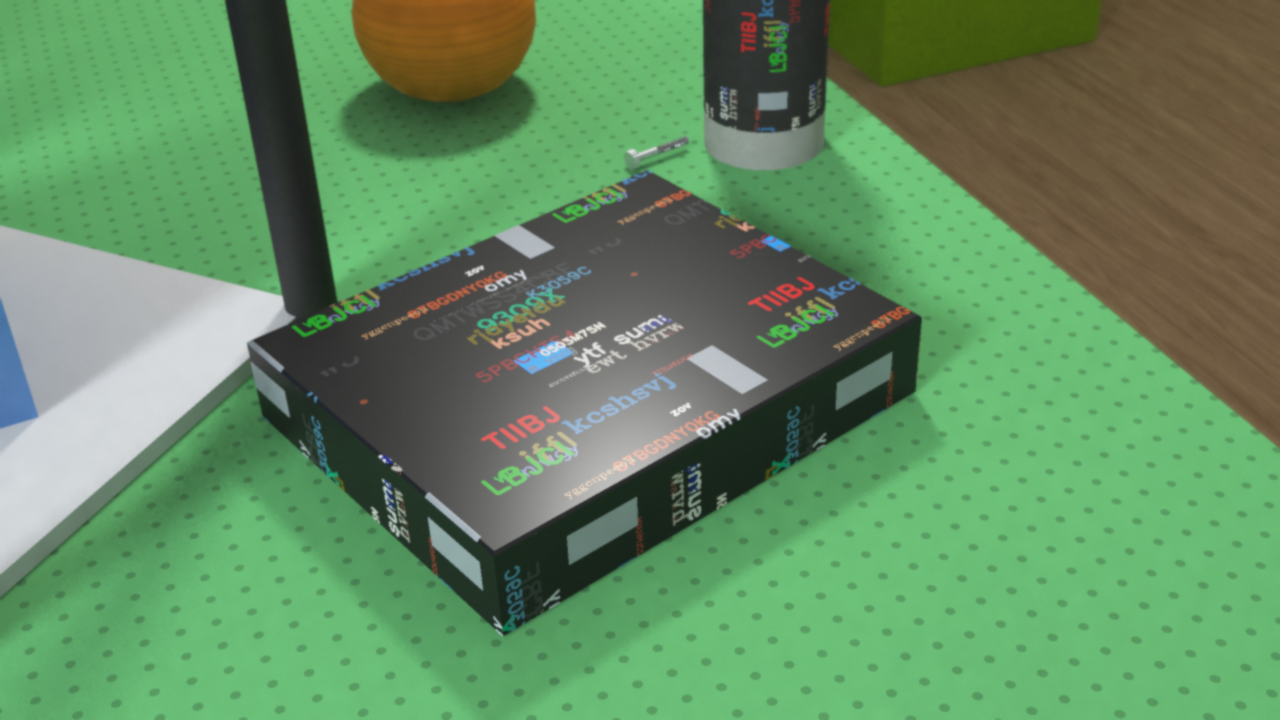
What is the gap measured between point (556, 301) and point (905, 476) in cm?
11.0

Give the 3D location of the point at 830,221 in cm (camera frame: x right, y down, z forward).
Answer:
(6.5, -4.7, 53.4)

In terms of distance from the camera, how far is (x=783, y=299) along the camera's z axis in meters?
0.45

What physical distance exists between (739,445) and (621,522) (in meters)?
0.04

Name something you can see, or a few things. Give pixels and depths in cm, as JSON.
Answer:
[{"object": "bolt", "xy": [637, 158], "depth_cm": 56.5}]

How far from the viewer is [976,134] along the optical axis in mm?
1910

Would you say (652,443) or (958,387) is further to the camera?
(958,387)

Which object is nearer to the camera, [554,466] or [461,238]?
[554,466]

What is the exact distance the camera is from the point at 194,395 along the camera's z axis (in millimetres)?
453

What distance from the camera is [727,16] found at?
537 millimetres

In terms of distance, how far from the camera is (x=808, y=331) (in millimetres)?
431

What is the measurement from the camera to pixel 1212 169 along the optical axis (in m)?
1.82

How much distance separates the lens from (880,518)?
0.41 metres

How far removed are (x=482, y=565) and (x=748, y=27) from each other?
24.5cm

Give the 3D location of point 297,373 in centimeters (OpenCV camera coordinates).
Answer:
(-9.3, 0.4, 42.3)

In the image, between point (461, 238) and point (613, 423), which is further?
point (461, 238)

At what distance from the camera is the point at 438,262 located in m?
0.47

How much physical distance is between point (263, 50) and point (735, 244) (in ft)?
0.48
